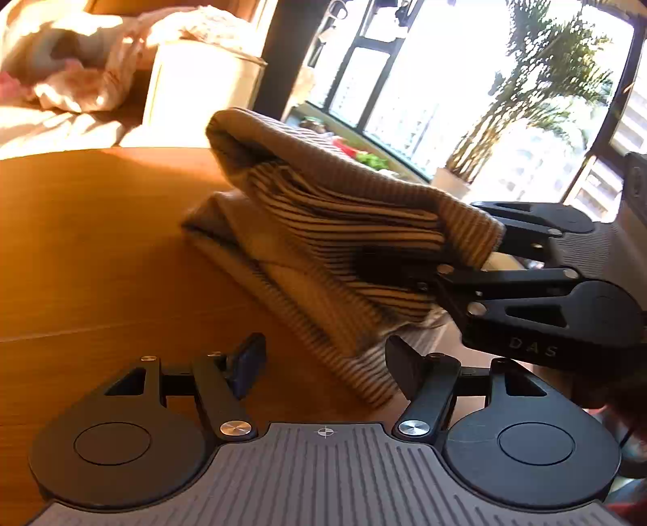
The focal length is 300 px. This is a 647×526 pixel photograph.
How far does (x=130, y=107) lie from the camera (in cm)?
52.5

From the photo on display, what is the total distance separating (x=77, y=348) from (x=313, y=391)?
133 mm

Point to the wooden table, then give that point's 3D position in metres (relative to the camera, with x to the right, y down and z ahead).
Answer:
[101,251], at (-0.152, -0.012, 0.169)

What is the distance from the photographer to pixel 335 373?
171 mm

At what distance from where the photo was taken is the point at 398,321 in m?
0.150

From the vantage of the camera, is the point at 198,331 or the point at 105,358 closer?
the point at 105,358

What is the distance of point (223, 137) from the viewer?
0.170 meters

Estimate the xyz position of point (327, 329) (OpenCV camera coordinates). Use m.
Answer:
(0.003, 0.033, 0.162)

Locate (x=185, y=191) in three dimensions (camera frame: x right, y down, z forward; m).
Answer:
(-0.131, -0.074, 0.262)

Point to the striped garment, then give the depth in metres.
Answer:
[323, 259], 0.155 metres

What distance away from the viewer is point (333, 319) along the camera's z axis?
158 millimetres

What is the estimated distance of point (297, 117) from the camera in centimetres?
328.3

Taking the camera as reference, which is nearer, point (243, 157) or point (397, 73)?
point (243, 157)

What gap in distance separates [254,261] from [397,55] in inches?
119.29

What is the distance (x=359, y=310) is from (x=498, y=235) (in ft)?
0.257

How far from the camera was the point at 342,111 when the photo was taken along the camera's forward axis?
3.073 metres

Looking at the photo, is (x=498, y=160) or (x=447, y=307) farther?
(x=498, y=160)

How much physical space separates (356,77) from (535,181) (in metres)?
2.169

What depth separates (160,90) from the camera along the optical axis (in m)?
0.481
